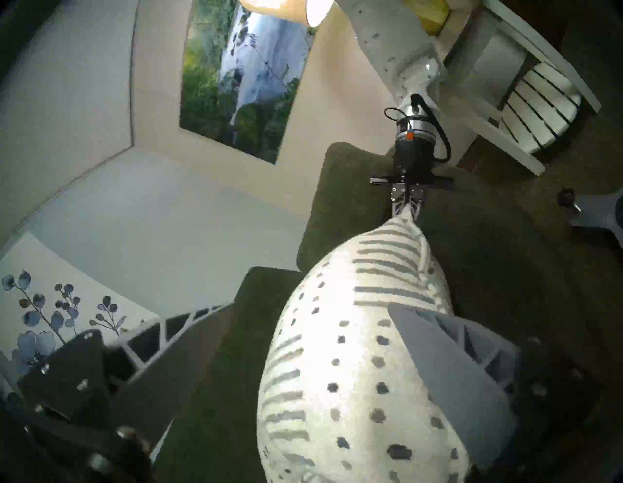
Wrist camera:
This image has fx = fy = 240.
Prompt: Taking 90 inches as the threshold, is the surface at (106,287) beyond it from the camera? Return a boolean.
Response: False

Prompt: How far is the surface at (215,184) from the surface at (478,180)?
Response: Looks like 180.2 centimetres.

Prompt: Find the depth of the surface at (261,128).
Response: I'd say 158.7 centimetres.

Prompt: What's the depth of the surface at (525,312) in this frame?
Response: That's 26.7 centimetres.

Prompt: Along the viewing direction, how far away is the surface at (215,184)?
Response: Roughly 186.5 centimetres.

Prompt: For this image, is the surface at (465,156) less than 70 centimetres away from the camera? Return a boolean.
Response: False

